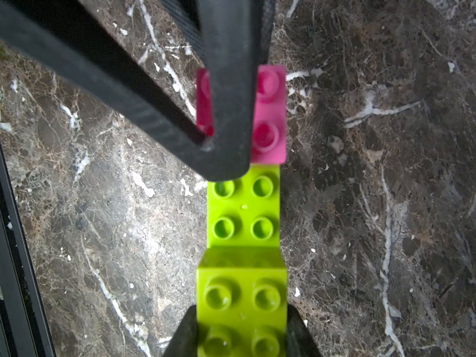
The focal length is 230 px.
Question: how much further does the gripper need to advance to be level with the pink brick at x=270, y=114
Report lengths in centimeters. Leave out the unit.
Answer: 1.6

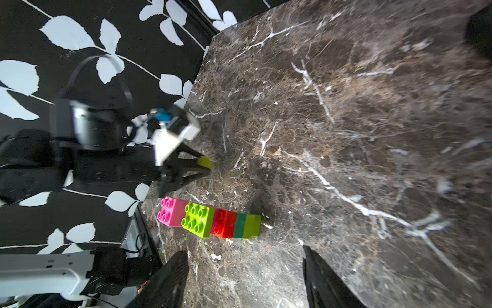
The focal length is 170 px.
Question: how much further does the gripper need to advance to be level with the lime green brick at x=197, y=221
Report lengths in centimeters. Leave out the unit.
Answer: 9.1

